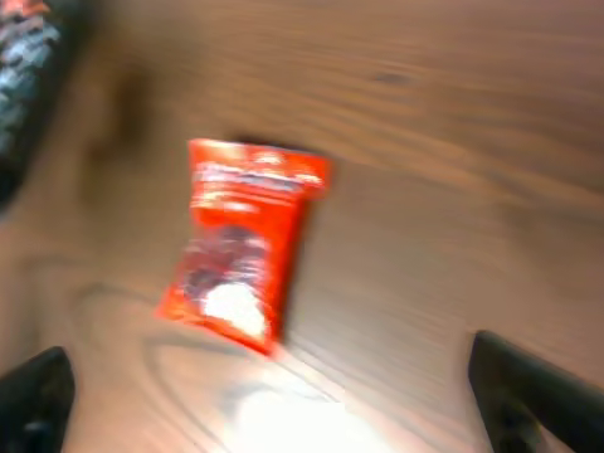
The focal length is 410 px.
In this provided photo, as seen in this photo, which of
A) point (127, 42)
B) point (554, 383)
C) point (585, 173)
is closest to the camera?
point (554, 383)

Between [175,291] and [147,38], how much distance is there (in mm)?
298

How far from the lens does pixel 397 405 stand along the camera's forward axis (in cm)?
29.3

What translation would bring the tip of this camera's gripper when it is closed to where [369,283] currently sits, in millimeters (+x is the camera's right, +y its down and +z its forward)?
(60, 9, 221)

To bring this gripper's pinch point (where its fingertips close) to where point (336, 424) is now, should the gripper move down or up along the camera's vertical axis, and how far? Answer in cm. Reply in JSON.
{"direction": "down", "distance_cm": 11.1}

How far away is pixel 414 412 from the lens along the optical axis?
0.29 m

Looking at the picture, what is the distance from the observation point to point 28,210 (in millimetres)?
470

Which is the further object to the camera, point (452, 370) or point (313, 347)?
point (313, 347)

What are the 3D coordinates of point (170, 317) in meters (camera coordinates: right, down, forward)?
(-0.122, 0.085, 0.368)

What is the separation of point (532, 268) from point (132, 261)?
342 mm

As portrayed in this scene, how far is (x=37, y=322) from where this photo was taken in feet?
1.41

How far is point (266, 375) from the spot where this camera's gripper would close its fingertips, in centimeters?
25.1

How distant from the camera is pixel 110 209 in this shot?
1.388 ft

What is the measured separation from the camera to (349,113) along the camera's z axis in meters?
0.35

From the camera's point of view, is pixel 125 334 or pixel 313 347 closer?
pixel 313 347

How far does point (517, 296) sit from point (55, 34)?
522mm

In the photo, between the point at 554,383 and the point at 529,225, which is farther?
the point at 529,225

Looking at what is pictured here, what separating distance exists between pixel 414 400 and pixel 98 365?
0.979 ft

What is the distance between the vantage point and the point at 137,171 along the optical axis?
41.9 cm

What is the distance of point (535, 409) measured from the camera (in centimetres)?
7.8

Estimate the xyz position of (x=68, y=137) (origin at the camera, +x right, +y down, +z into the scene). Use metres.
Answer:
(-0.285, -0.108, 0.469)

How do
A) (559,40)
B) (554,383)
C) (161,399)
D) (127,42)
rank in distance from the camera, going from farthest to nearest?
(127,42) > (161,399) > (559,40) > (554,383)

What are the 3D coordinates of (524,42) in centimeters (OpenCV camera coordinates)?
(16.0, -13.4, 31.1)

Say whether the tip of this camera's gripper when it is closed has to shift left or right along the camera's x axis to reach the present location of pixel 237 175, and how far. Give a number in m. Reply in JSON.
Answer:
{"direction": "left", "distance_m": 0.046}

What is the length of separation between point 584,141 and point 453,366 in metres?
0.17

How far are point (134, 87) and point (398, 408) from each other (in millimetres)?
413

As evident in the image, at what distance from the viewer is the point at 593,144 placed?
0.28m
